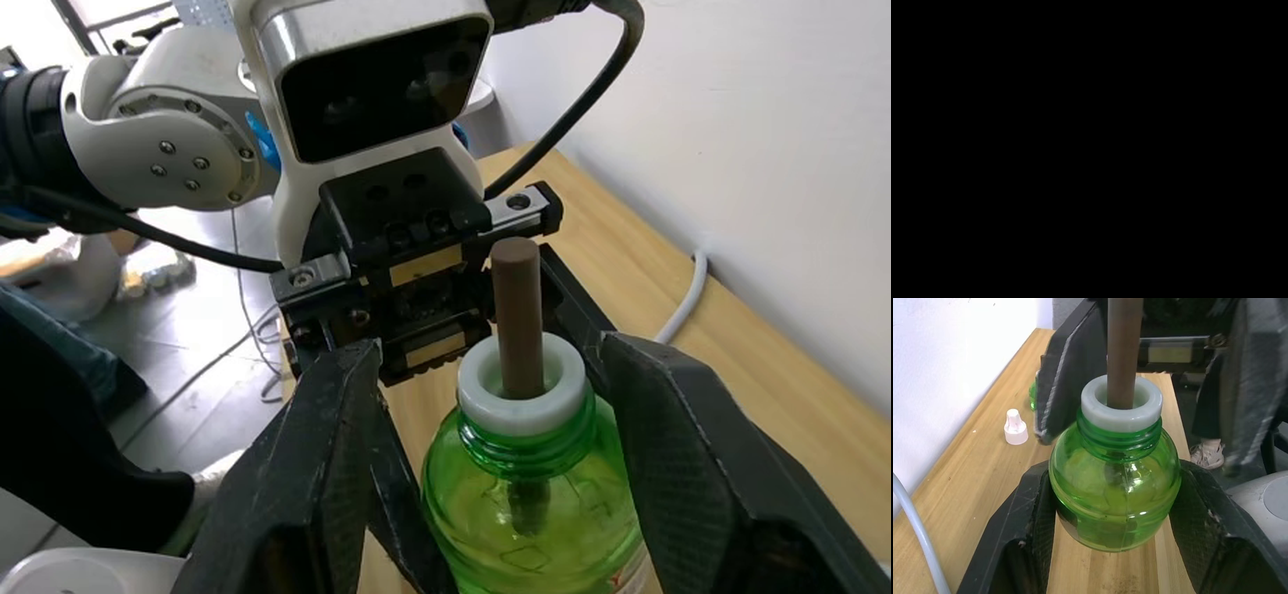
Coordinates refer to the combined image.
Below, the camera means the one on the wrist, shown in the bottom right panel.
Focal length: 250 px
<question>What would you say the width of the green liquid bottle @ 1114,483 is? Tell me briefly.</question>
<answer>4.1 cm, roughly.</answer>
